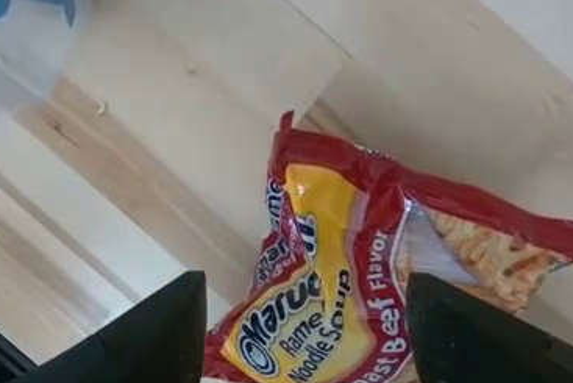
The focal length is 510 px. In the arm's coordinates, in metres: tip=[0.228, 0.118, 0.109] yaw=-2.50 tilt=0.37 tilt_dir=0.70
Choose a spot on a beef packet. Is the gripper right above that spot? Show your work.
Beef packet: at (377, 221)
Spot straight below the gripper: (361, 204)
Offset right in the picture ≈ 0.005 m
Offset up in the picture ≈ -0.005 m
Picture right, in the arm's axes = (cos(yaw), sin(yaw)) = (cos(-2.50), sin(-2.50)) = (-0.801, -0.598)
Picture up, in the arm's axes = (-sin(yaw), cos(yaw)) = (0.598, -0.801)
Move = offset right · picture right + offset up · picture up = 0.005 · (-0.801, -0.598) + (-0.005) · (0.598, -0.801) = (-0.007, 0.001) m
Target = tip + move = (0.228, 0.118) + (-0.007, 0.001) = (0.221, 0.119) m
Distance to move = √((-0.007)² + 0.001²) = 0.007 m
Lined up (within 0.02 m)? 0.007 < 0.02, so yes
